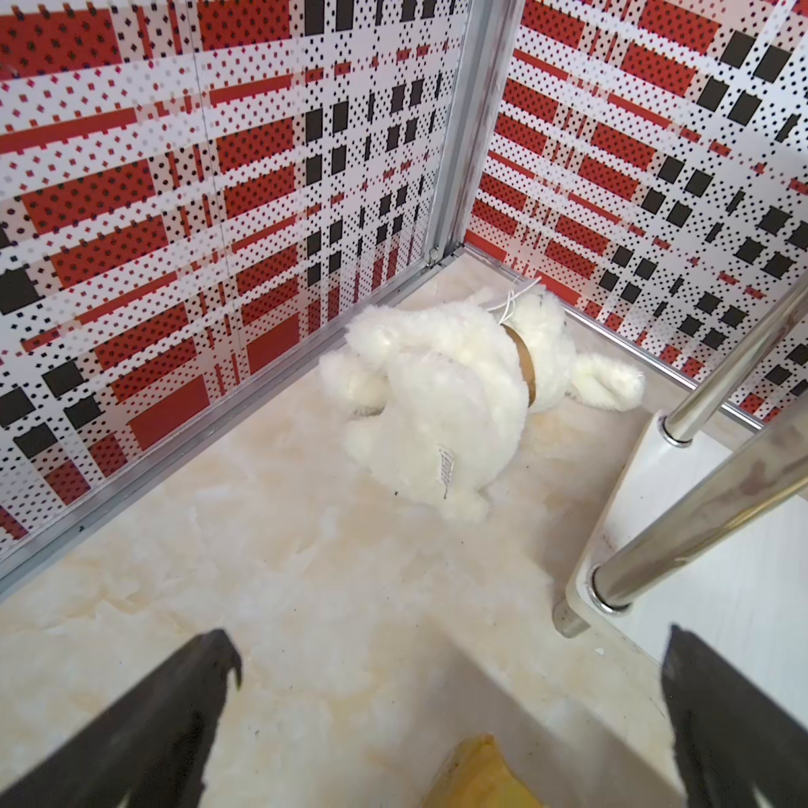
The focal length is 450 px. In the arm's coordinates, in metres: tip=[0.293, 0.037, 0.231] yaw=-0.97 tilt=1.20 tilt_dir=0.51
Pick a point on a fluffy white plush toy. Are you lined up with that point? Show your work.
Fluffy white plush toy: at (444, 374)
Spot straight below the gripper: (350, 760)
Offset right in the image ≈ 0.030 m
Offset up in the image ≈ 0.183 m
Image right, in the arm's axes = (cos(yaw), sin(yaw)) = (cos(-0.97), sin(-0.97)) = (0.565, -0.825)
Image up, in the arm's axes = (-sin(yaw), cos(yaw)) = (0.825, 0.565)
Move = offset right · image right + offset up · image up = 0.030 · (0.565, -0.825) + 0.183 · (0.825, 0.565) = (0.168, 0.079) m
Target = tip + move = (0.293, 0.037) + (0.168, 0.079) = (0.461, 0.116) m
Length of the move = √(0.168² + 0.079²) = 0.186 m
Lined up (within 0.02 m)? 0.186 ≥ 0.02, so no
